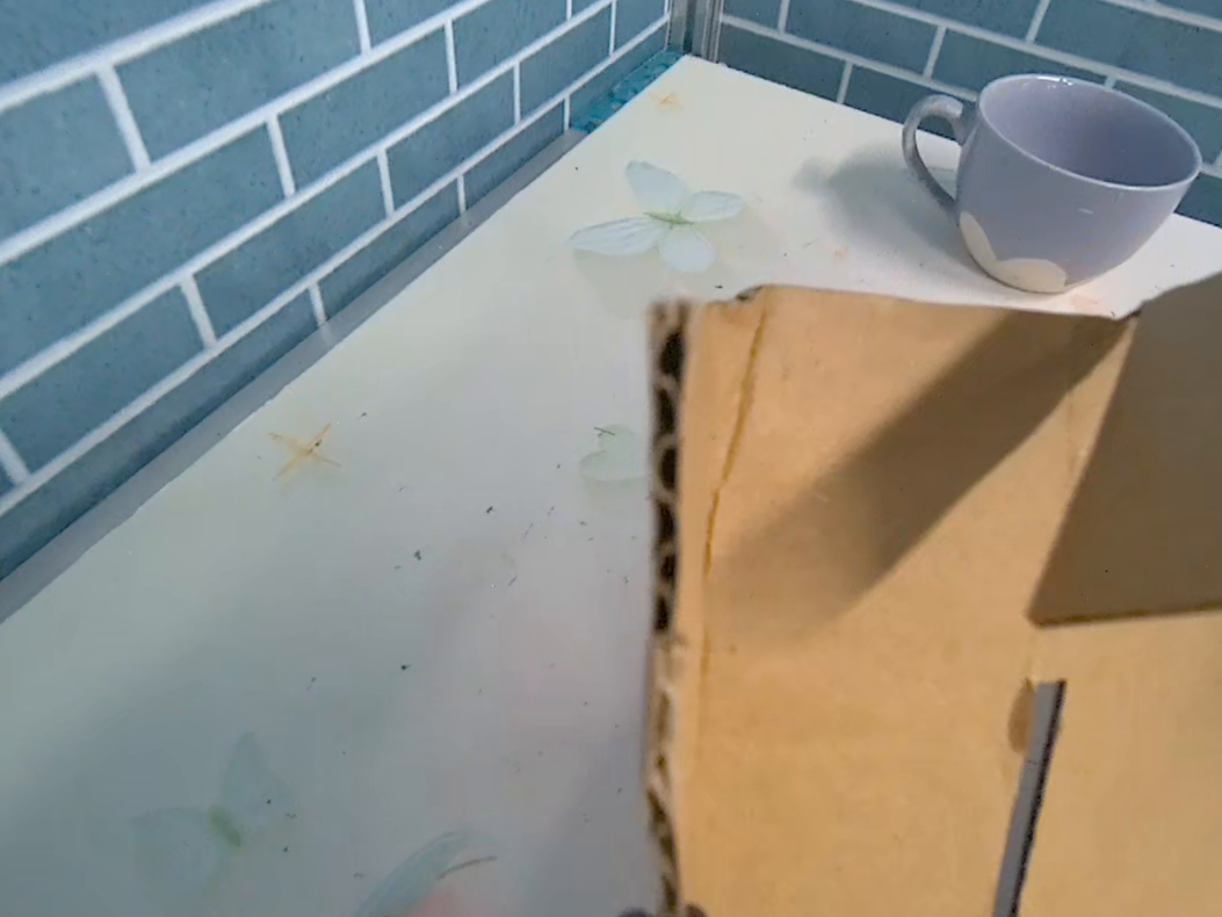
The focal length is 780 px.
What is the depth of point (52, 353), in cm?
29.9
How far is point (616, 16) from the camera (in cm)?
58.1
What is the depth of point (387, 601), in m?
0.302
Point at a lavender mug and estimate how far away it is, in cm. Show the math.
Location: (1106, 138)
Edges: (1001, 79), (1124, 259)
Span in pixels = sqrt((1124 - 1001)**2 + (259 - 79)**2) = 218 px
True span ~ 12.4 cm
Distance = focal length * true span / span in pixels = 780 * 12.4 / 218 = 44.4 cm
